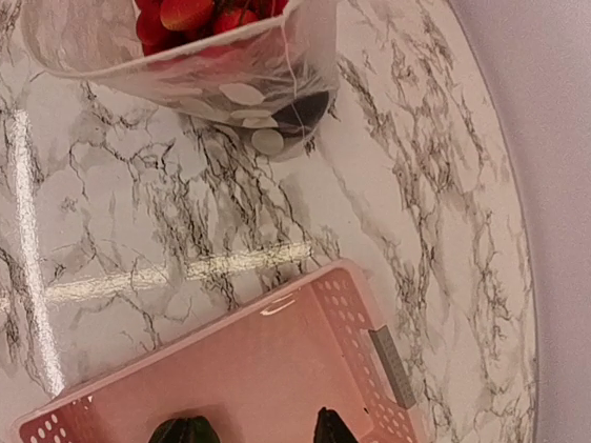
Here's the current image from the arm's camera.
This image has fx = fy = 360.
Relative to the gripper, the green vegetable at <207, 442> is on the left.
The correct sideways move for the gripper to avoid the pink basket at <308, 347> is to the left.
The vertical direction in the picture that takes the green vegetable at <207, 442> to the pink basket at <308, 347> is up.
